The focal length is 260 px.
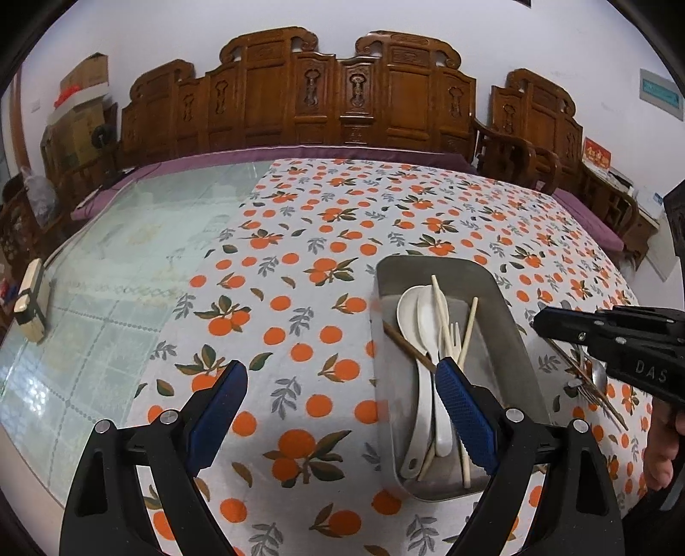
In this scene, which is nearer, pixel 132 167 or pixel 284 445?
pixel 284 445

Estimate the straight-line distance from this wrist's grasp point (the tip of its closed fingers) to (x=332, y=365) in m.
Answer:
0.100

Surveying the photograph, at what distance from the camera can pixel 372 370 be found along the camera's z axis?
0.731 feet

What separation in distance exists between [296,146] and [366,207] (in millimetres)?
883

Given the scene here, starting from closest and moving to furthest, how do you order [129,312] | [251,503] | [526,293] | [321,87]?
1. [251,503]
2. [129,312]
3. [526,293]
4. [321,87]

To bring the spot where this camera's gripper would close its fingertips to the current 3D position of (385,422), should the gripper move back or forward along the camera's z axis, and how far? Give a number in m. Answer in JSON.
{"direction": "forward", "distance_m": 0.025}

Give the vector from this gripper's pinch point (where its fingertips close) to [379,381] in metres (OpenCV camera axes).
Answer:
(0.029, 0.035, 0.062)

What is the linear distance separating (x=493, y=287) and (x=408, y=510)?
0.213 m

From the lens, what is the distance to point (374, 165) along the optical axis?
1.950 ft

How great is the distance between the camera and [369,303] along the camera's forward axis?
0.278 meters

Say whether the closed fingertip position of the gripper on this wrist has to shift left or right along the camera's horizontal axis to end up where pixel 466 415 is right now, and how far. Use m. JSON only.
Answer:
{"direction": "right", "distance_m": 0.046}

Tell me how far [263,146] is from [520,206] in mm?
1175

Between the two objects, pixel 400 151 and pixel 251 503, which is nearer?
pixel 251 503

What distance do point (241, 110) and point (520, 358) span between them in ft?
4.810

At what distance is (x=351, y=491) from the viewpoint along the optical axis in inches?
5.87

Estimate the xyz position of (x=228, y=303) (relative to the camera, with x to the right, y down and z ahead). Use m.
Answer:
(-0.125, 0.013, 0.272)

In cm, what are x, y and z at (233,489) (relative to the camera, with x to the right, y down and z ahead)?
(-8.1, 14.8, 14.2)

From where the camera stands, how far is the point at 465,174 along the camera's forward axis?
23.91 inches

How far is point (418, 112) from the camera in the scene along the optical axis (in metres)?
1.022

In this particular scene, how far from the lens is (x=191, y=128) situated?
1.076m

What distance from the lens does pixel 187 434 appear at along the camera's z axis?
0.063 m

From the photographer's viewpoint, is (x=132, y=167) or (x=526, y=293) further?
(x=132, y=167)

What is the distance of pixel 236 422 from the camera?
0.599ft

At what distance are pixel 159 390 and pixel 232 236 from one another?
0.804ft

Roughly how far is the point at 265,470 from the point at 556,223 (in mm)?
724

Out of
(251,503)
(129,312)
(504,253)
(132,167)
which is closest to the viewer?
(251,503)

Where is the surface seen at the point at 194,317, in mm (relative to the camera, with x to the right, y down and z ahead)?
(-162, 29, 255)
